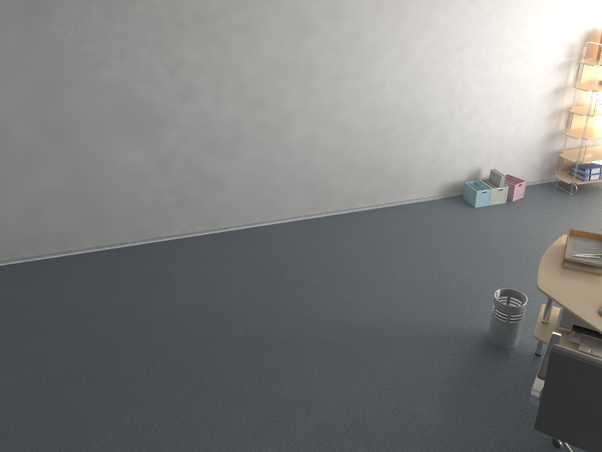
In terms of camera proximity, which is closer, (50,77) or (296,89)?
(50,77)

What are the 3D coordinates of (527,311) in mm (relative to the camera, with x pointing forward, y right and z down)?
(3963, 1718, 646)

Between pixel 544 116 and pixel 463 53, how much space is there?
4.24ft

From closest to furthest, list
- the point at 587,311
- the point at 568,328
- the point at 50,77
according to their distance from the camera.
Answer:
the point at 587,311
the point at 568,328
the point at 50,77

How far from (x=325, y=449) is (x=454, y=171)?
3.63 metres

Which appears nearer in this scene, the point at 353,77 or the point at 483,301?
the point at 483,301

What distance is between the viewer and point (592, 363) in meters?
2.01

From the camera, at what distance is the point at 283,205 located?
17.5ft

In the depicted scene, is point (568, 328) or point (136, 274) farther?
point (136, 274)

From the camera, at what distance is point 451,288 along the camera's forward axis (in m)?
4.25

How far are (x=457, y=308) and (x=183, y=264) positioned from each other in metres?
2.41

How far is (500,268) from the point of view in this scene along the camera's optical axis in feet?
14.7

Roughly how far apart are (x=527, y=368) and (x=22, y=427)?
3208mm

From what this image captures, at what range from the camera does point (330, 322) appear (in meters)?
3.94

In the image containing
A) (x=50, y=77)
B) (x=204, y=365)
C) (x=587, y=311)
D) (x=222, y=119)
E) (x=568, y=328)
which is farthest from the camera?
(x=222, y=119)

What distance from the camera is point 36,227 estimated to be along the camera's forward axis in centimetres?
481

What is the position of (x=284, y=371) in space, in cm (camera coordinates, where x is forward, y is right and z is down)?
(350, -11, 97)

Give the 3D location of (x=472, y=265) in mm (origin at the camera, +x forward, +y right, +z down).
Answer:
(4544, 1499, 346)

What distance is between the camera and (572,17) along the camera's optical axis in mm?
5193

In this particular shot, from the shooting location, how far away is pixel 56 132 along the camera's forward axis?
14.7ft

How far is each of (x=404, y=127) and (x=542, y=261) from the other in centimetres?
243

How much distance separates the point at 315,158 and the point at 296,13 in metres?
1.36

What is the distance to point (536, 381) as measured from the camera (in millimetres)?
2387
